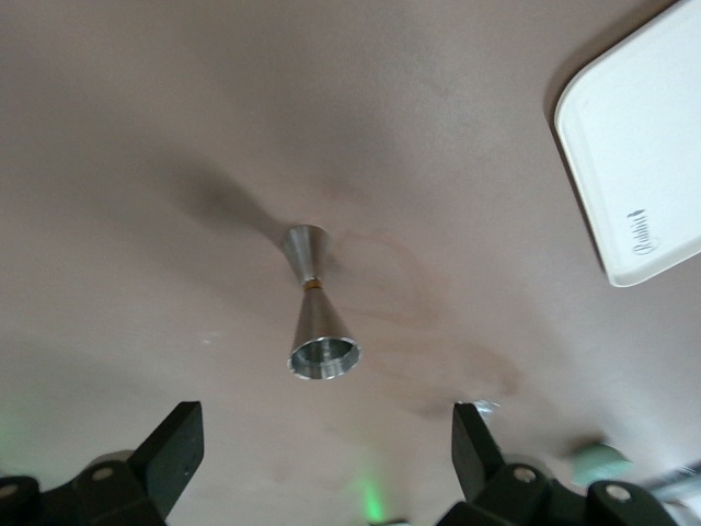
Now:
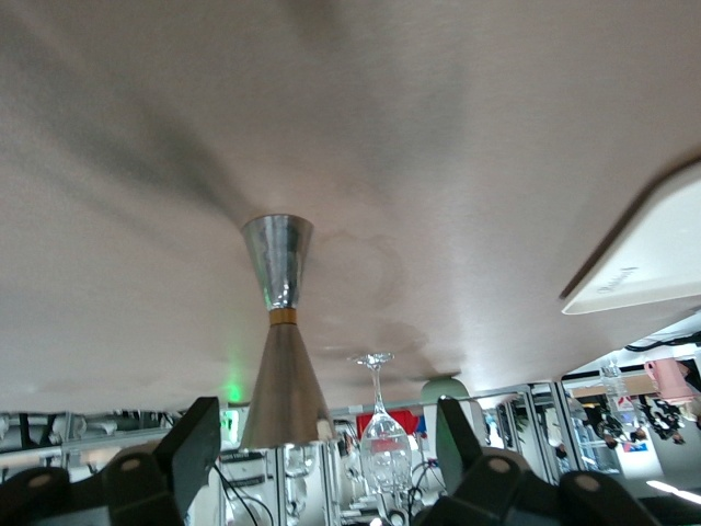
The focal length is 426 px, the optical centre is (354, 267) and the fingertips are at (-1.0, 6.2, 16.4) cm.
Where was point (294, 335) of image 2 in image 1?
[321, 295]
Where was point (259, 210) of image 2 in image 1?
[284, 226]
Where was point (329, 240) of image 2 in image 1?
[343, 244]
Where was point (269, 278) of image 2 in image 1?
[300, 266]
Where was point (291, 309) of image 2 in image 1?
[317, 280]
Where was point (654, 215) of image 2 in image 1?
[577, 142]
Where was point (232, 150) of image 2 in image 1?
[249, 179]
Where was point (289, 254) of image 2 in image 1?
[311, 248]
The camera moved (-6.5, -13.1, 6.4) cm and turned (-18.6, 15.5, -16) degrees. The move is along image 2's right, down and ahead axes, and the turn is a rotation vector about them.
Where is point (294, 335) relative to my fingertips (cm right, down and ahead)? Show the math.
Same point in image 1: (321, 295)
Lens distortion: small
Without the rotation = (321, 295) rotated by (18.6, -15.5, 16) degrees = (210, 124)
Parallax in y = 124 - 335 = -211 px
Pixels from centre = 124 - 267 = -143 px
Depth = (focal length * move down - pixels from centre * move ahead) / parallax = (426 * (-13.1) - (-143) * 6.4) / (-211) = (-5580.6 - (-915.2)) / (-211) = -4665.4 / (-211) = 22.1 cm
Right of the camera = (x - centre x) * depth / focal length = (294 - 354) * 22.1 / 426 = -3.1 cm
Down from the camera = (y - centre y) * depth / focal length = (335 - 267) * 22.1 / 426 = 3.5 cm
From the fingertips = (right, down, depth) - fingertips = (-3.1, 3.5, 22.1) - (-1.0, 6.2, 16.4) = (-2.1, -2.7, 5.7) cm
Is that point where the fingertips would close? no
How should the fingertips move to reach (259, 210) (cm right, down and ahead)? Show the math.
Same point in image 1: (284, 226)
Lens distortion: small
Without the rotation = (284, 226) rotated by (18.6, -15.5, 16) degrees = (182, 26)
Parallax in y = 26 - 210 = -184 px
Pixels from centre = 26 - 267 = -241 px
Depth = (focal length * move down - pixels from centre * move ahead) / parallax = (426 * (-13.1) - (-241) * 6.4) / (-184) = (-5580.6 - (-1542.4)) / (-184) = -4038.2 / (-184) = 21.9 cm
Right of the camera = (x - centre x) * depth / focal length = (259 - 354) * 21.9 / 426 = -4.9 cm
Down from the camera = (y - centre y) * depth / focal length = (210 - 267) * 21.9 / 426 = -2.9 cm
From the fingertips = (right, down, depth) - fingertips = (-4.9, -2.9, 21.9) - (-1.0, 6.2, 16.4) = (-3.9, -9.1, 5.5) cm
Is that point where the fingertips would close? no
